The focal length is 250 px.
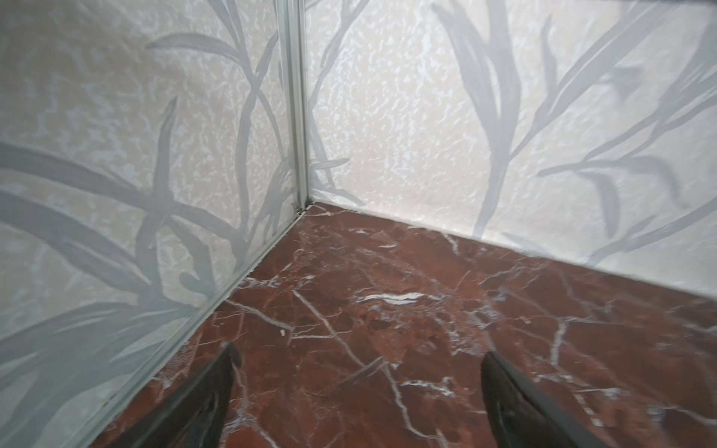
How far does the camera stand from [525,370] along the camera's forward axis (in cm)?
29.2

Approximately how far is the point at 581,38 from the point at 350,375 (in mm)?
505

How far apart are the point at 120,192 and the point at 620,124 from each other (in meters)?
0.654

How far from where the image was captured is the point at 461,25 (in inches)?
14.70

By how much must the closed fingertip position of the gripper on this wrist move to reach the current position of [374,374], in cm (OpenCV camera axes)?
(2.0, 10.6, 18.3)

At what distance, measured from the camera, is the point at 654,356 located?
12.42 inches

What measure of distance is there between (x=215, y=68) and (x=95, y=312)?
297mm

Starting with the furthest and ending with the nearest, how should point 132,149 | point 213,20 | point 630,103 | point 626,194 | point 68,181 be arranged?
1. point 626,194
2. point 630,103
3. point 213,20
4. point 132,149
5. point 68,181

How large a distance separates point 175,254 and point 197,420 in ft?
1.047

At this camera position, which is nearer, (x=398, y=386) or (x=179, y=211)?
(x=398, y=386)

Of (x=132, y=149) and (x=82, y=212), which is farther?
(x=132, y=149)

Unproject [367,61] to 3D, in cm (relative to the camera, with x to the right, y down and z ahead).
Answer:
(1.7, -26.1, 43.4)

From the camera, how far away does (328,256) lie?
42.3cm

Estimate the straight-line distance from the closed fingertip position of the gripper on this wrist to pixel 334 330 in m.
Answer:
0.237

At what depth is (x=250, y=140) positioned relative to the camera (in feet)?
1.365

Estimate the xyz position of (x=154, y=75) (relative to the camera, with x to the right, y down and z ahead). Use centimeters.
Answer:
(-21.4, -14.6, 26.4)

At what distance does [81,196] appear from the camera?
230 millimetres

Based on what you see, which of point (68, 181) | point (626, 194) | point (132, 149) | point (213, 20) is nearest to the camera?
point (68, 181)

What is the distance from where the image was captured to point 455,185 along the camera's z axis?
0.490 m

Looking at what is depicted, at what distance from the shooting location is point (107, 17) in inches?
8.71

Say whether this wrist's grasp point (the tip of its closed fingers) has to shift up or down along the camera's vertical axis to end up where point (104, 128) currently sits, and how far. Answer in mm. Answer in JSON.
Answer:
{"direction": "up", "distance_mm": 134}

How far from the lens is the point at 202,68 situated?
31.2 cm

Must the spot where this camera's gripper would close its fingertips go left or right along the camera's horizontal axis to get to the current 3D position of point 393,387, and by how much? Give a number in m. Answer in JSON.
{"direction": "right", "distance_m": 0.039}

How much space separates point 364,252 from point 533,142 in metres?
0.330

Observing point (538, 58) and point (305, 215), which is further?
point (305, 215)

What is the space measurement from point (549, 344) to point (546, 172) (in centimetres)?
26.5

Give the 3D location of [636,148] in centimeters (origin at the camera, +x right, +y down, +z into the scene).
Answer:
(42.2, -10.6, 37.9)
